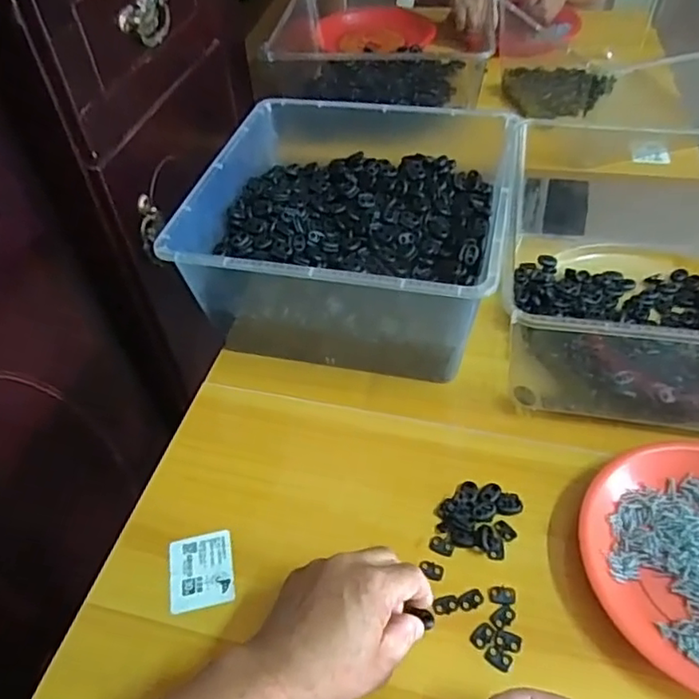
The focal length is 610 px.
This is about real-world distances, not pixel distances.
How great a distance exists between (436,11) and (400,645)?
1221 millimetres

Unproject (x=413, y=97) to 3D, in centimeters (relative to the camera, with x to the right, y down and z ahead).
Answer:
(10.2, -40.0, 96.6)

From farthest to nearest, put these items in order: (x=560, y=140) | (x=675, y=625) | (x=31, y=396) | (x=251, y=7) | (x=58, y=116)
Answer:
(x=251, y=7) → (x=560, y=140) → (x=31, y=396) → (x=58, y=116) → (x=675, y=625)

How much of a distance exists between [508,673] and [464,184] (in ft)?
1.572

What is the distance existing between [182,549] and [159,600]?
0.138 ft

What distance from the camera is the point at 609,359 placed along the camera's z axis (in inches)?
21.86

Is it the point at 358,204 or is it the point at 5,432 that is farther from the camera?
the point at 358,204

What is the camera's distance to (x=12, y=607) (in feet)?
1.921

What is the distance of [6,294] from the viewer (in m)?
0.542

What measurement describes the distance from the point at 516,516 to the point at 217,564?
243 mm

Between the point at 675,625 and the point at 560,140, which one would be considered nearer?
the point at 675,625

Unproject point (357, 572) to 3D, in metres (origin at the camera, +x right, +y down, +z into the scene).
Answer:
(0.005, 0.142, 0.386)

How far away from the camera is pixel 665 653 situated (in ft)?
1.351

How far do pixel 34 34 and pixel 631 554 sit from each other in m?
0.622

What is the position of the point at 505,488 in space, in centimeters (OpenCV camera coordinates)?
(13.3, 11.9, 51.9)

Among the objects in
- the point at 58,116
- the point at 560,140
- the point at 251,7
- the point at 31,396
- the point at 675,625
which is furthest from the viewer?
the point at 251,7

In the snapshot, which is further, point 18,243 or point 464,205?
point 464,205

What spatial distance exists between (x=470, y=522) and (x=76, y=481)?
428 mm

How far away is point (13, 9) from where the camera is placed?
0.470 m

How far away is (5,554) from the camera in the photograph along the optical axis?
58.1 centimetres

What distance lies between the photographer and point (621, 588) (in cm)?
44.1

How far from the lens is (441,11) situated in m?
1.238

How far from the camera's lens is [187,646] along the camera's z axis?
1.453ft
